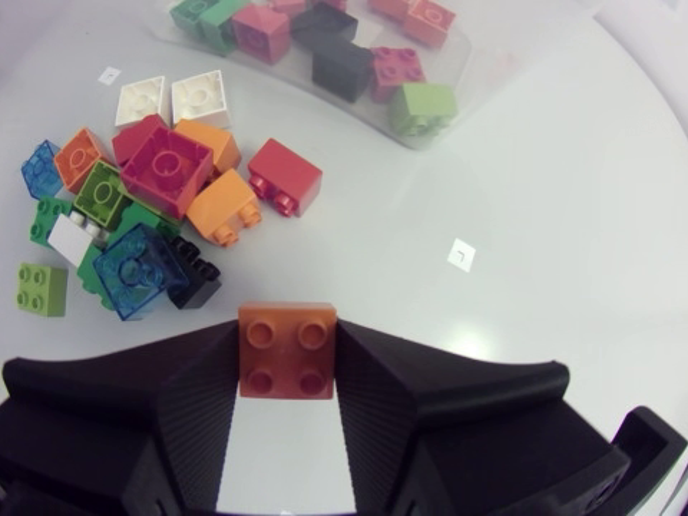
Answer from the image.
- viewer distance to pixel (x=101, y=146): 155mm
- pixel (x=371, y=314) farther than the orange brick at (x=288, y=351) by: 78mm
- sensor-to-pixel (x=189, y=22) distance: 146mm
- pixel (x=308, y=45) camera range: 136mm
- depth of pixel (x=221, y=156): 147mm
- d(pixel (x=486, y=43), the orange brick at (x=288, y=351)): 121mm
